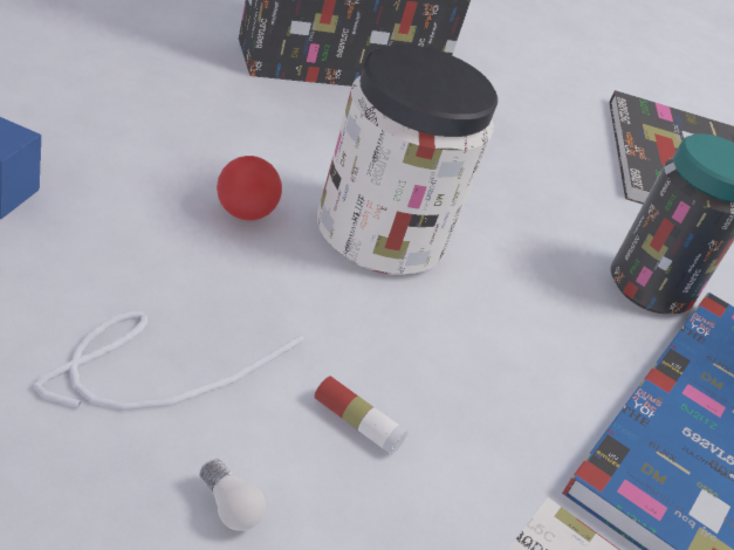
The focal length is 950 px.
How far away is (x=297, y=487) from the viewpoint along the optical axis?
446 millimetres

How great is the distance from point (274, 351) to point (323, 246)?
107 millimetres

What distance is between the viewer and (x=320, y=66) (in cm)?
73.8

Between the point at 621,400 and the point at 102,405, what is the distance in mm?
291

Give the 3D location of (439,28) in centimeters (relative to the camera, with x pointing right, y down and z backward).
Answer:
(5.7, -19.3, -74.1)

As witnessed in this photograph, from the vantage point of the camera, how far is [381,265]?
57.4 cm

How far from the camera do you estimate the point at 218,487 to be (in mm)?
417

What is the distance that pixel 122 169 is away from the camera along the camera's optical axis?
23.60 inches

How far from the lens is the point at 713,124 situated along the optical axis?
84.8 cm

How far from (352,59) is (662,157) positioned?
265 millimetres

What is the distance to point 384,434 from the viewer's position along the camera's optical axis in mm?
469

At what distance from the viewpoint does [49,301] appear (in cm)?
49.7

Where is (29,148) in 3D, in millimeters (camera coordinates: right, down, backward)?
(-188, -71, -533)

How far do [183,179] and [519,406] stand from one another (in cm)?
25.6
